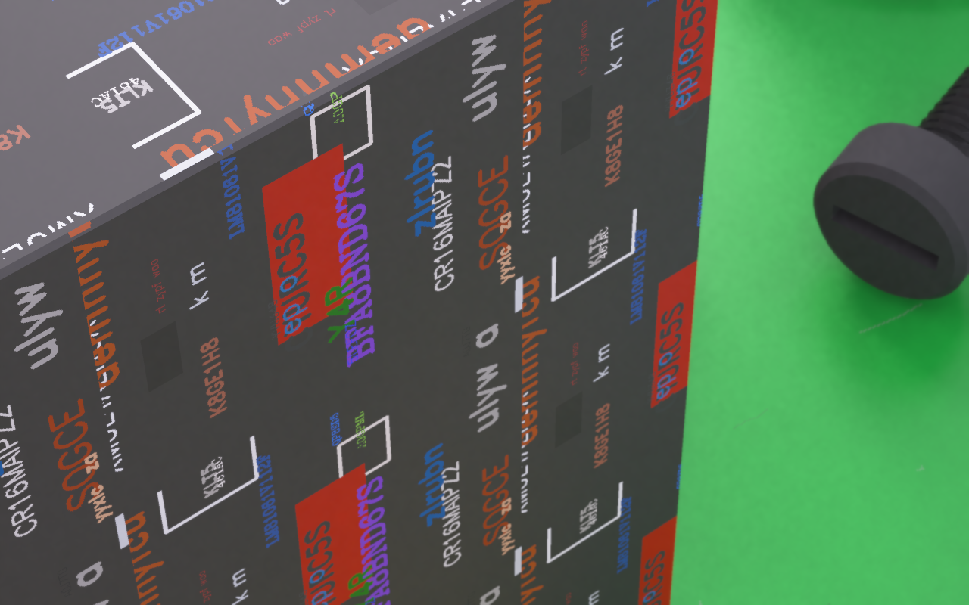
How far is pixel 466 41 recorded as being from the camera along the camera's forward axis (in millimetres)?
363

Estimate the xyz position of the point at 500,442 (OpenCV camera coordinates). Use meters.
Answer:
(0.003, 0.022, 0.436)

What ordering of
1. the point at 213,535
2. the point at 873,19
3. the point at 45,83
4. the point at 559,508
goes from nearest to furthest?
the point at 45,83, the point at 213,535, the point at 559,508, the point at 873,19

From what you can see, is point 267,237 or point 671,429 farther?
point 671,429

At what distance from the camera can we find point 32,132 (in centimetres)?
34.8

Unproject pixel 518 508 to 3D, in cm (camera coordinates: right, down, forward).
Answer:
(0.6, 3.4, 45.4)

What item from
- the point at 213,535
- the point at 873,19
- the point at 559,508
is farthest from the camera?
the point at 873,19

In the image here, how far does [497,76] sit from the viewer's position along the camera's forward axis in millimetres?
372

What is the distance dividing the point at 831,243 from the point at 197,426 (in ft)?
0.836

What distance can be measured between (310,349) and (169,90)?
0.163 ft

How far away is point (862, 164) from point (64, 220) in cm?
27.9

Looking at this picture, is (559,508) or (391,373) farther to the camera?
(559,508)

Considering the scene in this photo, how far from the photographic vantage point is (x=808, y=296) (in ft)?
1.992

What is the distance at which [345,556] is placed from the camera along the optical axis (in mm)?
428

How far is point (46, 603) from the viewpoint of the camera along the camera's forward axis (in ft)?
1.259

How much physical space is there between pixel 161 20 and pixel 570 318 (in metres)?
0.094

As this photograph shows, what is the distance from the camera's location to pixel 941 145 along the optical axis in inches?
23.02

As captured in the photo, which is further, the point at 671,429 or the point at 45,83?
the point at 671,429

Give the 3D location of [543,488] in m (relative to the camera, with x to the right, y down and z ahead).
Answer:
(0.010, 0.031, 0.455)

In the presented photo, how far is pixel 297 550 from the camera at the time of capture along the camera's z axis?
0.417m

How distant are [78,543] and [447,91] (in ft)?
0.265

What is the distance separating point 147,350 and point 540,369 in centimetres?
8.7

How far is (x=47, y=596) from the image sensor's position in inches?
15.07
